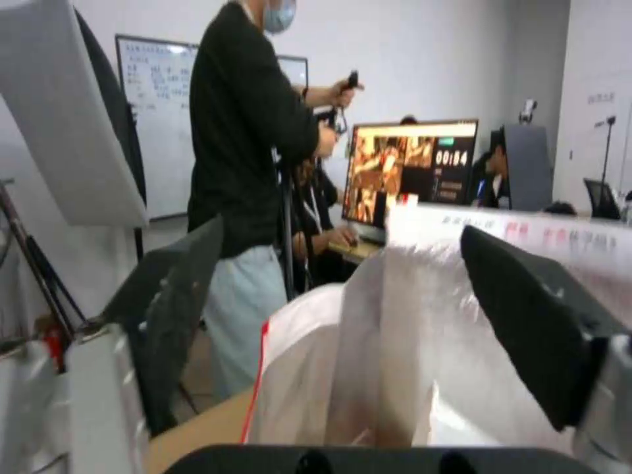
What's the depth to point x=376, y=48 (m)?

approximately 3.50 metres

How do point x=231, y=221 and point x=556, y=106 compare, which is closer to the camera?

point x=231, y=221

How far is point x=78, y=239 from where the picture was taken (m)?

approximately 2.29 metres

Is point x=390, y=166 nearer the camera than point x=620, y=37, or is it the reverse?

point x=390, y=166

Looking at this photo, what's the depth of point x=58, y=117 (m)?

approximately 1.26 metres

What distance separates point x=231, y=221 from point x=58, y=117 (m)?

approximately 0.86 metres

